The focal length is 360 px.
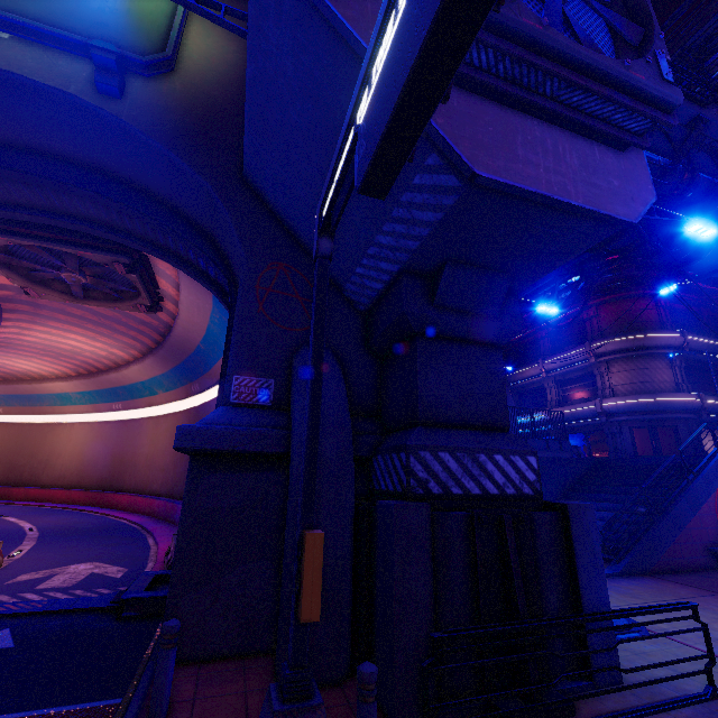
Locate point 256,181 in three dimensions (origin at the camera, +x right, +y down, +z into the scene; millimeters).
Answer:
(-2652, -4593, 9273)

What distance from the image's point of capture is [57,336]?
82.4 feet

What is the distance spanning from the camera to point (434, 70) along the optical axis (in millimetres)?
2305

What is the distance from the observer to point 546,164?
561cm

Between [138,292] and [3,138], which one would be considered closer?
[3,138]

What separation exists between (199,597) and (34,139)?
12819mm

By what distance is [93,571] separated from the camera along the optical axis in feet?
39.7

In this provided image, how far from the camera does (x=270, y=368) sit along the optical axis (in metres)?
8.41

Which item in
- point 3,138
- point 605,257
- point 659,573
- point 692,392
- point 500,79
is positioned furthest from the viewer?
point 692,392

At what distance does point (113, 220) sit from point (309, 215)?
27.2ft

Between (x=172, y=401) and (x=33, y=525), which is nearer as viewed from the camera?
(x=33, y=525)

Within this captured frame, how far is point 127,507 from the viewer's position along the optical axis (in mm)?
28391

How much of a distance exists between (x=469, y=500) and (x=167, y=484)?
86.5ft

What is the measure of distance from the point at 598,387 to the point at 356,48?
30.8m

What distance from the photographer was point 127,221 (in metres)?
12.2

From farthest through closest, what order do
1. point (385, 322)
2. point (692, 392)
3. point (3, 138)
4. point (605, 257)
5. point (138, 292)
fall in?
point (692, 392) > point (605, 257) > point (138, 292) > point (3, 138) > point (385, 322)

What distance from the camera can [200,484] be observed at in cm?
691

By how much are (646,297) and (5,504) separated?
57.8m

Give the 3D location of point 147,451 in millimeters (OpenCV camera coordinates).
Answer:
(-17681, 7738, 30016)

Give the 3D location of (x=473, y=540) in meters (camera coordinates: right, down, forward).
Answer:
(1.85, 2.92, 5.79)

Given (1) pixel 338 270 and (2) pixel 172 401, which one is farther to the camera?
(2) pixel 172 401

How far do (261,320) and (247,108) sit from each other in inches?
180

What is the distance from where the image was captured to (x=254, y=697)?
521cm
